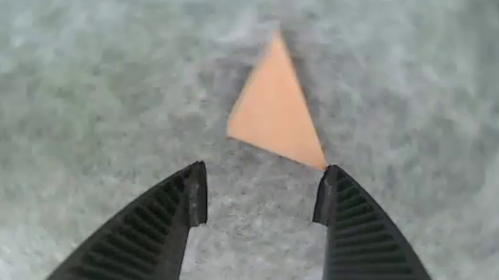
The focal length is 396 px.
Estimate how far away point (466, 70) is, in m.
0.119
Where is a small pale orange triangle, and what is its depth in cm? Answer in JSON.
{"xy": [275, 109], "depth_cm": 12.5}
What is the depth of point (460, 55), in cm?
11.7
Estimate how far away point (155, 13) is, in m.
0.118
